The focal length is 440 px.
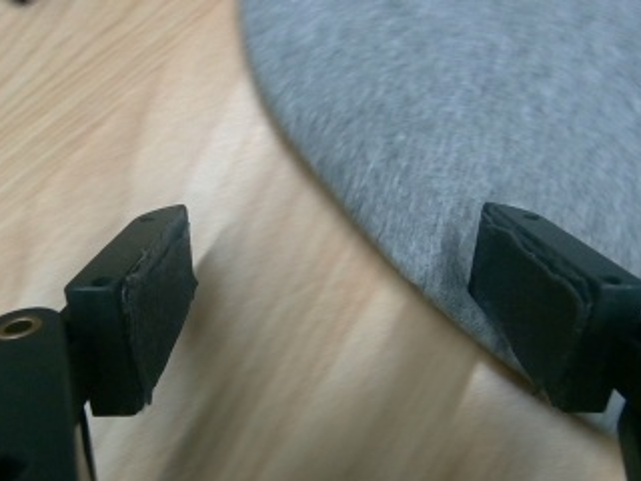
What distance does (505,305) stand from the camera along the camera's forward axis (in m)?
0.084

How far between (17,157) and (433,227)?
0.112m

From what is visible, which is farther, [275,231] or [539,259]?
[275,231]

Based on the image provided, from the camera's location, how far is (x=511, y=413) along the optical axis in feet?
0.321

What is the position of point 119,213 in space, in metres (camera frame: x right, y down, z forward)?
(-0.051, -0.007, 0.109)

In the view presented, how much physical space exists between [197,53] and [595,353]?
123mm

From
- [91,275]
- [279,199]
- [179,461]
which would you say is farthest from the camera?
[279,199]

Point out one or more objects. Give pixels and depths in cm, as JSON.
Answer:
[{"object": "beanie", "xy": [519, 111], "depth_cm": 12.6}]

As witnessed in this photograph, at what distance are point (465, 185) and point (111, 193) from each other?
9.3 centimetres

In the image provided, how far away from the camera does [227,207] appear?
11.1 cm

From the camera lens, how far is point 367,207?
113mm

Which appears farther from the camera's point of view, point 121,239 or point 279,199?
point 279,199

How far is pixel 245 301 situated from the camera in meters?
0.103

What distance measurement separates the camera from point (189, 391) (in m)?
0.095

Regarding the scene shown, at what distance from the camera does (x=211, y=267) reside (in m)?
0.105

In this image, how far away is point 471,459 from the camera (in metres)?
0.094

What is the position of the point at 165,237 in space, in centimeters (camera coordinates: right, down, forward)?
(-2.9, -0.1, 7.9)
